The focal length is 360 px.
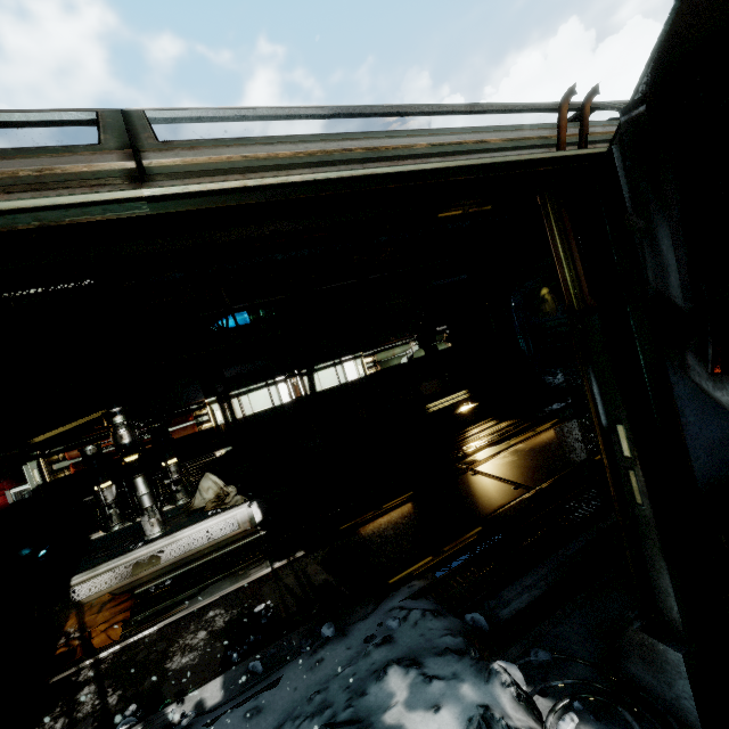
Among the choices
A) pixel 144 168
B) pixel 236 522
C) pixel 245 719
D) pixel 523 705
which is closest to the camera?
pixel 144 168

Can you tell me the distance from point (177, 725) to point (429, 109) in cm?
522

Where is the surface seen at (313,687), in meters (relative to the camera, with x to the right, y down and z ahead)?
(-0.41, 2.64, 2.98)

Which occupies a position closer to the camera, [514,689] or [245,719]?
[514,689]

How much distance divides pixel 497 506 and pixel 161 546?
5581 mm

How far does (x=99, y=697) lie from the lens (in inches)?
146

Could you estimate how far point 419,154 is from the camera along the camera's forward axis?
1485 millimetres

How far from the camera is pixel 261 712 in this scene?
2.93 meters

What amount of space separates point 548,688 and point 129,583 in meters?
6.30

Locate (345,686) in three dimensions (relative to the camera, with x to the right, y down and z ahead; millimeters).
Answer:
(-141, 2416, 2736)

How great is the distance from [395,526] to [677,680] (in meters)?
3.79

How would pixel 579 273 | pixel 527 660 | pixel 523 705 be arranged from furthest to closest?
pixel 527 660 → pixel 523 705 → pixel 579 273

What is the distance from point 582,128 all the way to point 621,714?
9.60 ft

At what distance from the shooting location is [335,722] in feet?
7.34

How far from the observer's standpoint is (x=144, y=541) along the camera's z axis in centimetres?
645

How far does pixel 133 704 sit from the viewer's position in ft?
11.3

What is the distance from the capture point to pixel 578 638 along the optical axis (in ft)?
7.72

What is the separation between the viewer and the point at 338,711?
2.44m

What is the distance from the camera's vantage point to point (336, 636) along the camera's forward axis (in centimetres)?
346

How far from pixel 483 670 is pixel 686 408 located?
6.04 ft

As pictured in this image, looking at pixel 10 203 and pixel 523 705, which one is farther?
pixel 523 705

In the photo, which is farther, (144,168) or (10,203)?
(144,168)

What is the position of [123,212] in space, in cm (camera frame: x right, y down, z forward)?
(-61, -39, 93)
